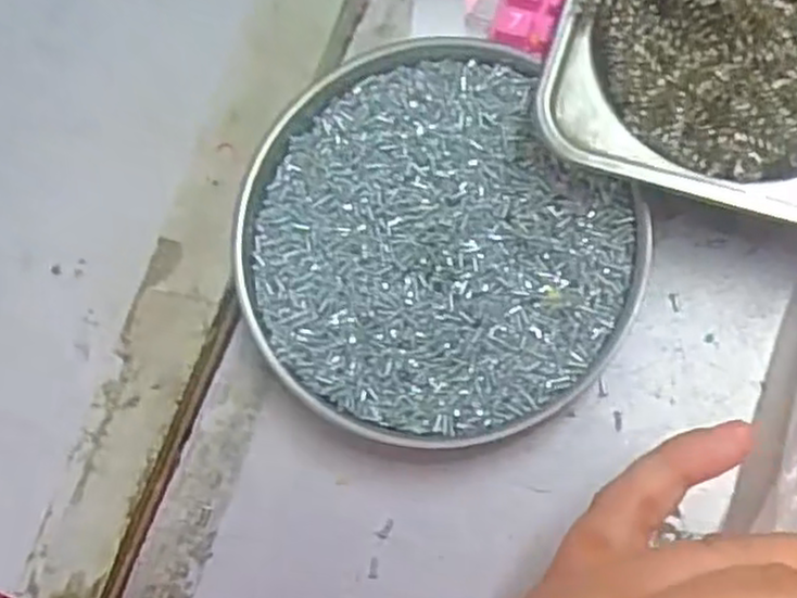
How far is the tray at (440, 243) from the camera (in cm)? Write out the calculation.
Edge pixels: (231, 246), (652, 246)
Actual size ≈ 14.4 cm
Apparent size = 652 − 231 = 421 px
Focal length ≈ 830 px
Distance from the camera = focal length × actual size / apparent size = 830 × 14.4 / 421 = 28.4 cm
